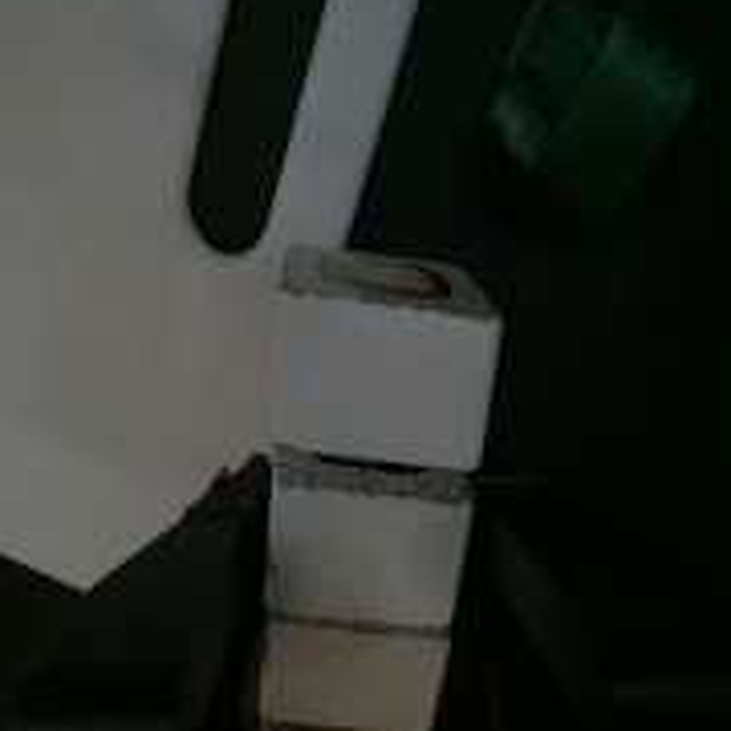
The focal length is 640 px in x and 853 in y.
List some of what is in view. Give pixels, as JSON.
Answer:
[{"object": "white box", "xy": [371, 497]}]

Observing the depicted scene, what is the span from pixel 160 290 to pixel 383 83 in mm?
70

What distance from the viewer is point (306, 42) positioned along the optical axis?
15.3 cm

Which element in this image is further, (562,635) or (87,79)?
(87,79)

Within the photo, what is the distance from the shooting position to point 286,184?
0.162 m

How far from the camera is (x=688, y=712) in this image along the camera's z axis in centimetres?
7.3

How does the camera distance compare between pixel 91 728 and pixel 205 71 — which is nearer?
pixel 91 728

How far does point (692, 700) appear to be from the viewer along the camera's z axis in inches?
2.87

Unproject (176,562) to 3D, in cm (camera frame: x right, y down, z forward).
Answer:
(-2.8, 2.2, 9.3)

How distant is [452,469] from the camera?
10.4cm

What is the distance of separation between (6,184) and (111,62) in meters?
0.037

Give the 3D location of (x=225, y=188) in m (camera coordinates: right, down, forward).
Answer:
(-0.036, -0.034, 0.162)

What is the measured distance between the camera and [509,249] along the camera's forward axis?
0.174 m

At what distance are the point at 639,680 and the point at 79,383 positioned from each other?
0.502ft

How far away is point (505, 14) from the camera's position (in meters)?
0.157

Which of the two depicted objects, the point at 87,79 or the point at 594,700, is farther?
the point at 87,79

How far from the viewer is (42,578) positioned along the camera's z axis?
19.8 cm

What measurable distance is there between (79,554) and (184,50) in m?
0.118
